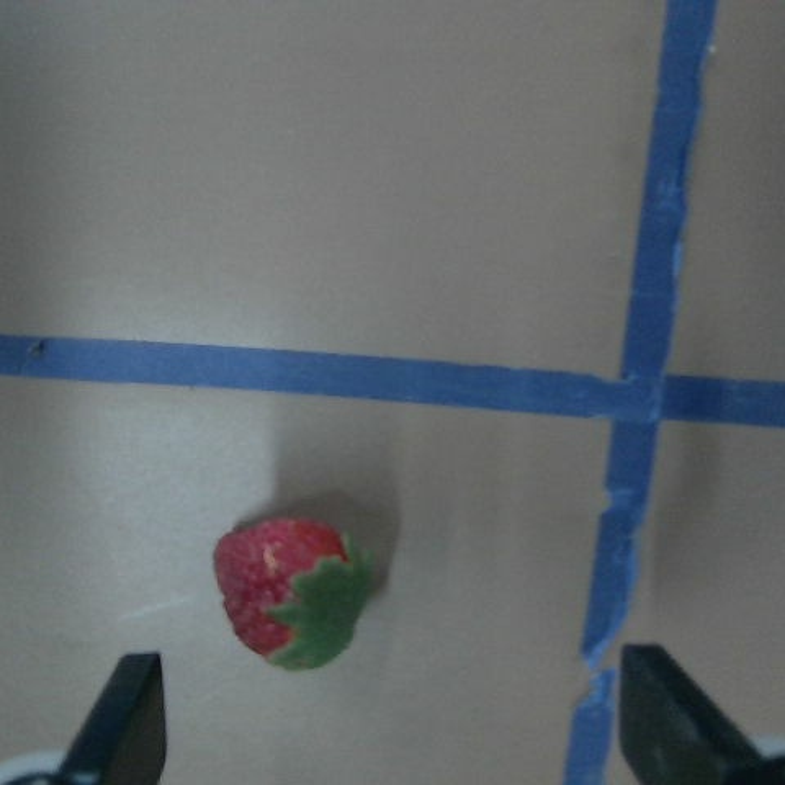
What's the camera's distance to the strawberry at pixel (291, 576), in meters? 0.161 meters
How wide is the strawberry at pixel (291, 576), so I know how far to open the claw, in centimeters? 3.2 centimeters
